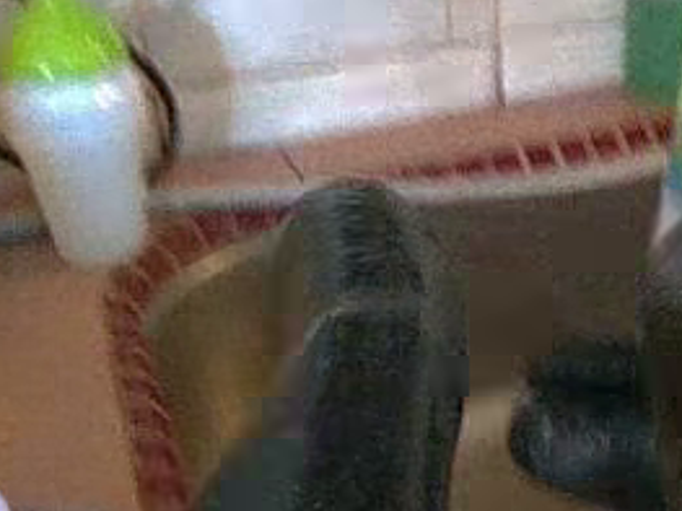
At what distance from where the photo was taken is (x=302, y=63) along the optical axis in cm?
55.3

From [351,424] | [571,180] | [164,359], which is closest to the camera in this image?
[351,424]

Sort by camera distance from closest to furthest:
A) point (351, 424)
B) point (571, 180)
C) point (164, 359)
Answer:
point (351, 424)
point (164, 359)
point (571, 180)

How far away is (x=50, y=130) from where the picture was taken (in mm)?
418

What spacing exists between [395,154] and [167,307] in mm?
159

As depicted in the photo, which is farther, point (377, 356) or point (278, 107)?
point (278, 107)

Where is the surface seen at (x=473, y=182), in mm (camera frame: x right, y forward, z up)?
(65, 507, 35)

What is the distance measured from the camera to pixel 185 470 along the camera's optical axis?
0.349m

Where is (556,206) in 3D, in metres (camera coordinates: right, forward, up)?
(0.109, 0.518, 0.024)

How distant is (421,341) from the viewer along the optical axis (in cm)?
7.6

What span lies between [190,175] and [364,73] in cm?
11.0

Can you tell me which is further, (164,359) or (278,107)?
(278,107)

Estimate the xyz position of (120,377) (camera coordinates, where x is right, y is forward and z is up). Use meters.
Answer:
(-0.077, 0.383, -0.043)

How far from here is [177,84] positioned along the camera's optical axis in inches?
21.12

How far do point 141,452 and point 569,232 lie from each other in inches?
10.46

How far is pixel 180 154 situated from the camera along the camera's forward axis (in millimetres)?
548

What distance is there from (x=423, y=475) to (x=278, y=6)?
494 mm

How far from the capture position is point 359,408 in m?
0.068

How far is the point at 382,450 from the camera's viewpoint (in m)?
0.065

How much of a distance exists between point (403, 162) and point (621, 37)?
0.174 meters

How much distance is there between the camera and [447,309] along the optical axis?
83mm

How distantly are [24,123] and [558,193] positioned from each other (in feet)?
0.822
